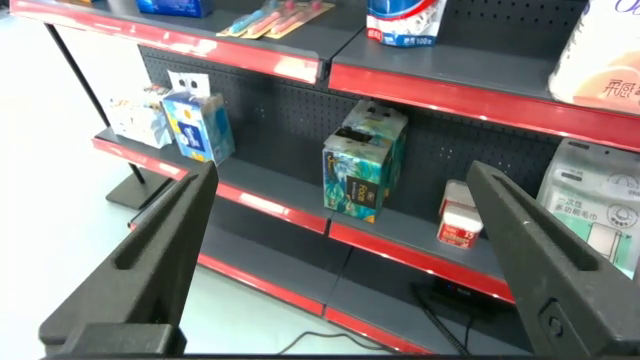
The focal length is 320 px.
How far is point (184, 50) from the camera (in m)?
0.618
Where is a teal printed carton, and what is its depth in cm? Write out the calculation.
Position in the image: (196, 113)
Edge pixels: (174, 134), (228, 121)
Span in the image = √((228 − 174)² + (134 − 121)²) = 56 px
Physical span ≈ 15.7 cm
Depth = focal length × physical span ÷ span in the image = 320 × 15.7 ÷ 56 = 89.7 cm
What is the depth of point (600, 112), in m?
0.401
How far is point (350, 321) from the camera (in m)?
1.003
